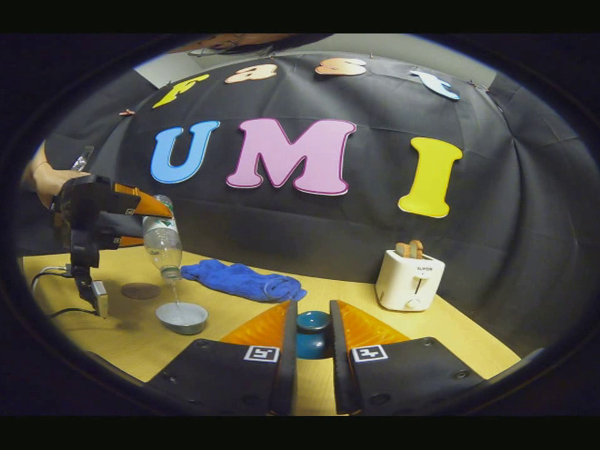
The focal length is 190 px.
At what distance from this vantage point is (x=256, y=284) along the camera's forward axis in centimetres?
42.8

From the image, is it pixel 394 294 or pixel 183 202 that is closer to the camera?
pixel 394 294

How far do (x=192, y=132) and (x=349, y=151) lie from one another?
2.045 feet

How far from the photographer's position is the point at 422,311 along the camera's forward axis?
35.5 cm

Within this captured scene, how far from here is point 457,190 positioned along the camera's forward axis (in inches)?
17.42

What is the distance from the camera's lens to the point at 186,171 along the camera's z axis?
0.60 metres

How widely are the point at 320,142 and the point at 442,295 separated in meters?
0.76

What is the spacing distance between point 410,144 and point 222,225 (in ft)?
2.29

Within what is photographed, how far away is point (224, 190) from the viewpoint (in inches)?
23.47

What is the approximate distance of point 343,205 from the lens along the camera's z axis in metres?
0.54

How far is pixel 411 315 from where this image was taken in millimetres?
341

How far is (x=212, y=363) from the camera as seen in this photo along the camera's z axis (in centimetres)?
4.6

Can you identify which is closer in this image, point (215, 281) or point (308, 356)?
point (308, 356)

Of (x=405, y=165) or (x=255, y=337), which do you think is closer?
(x=255, y=337)

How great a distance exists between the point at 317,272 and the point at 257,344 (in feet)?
1.78

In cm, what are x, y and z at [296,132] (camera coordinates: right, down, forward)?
(-1.6, -33.2, 52.2)

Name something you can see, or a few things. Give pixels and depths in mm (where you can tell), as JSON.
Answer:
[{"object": "table", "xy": [461, 350]}, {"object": "teacup lid", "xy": [312, 328], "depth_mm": 102}]

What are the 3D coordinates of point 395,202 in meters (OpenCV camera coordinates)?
(0.283, -0.081, 0.508)
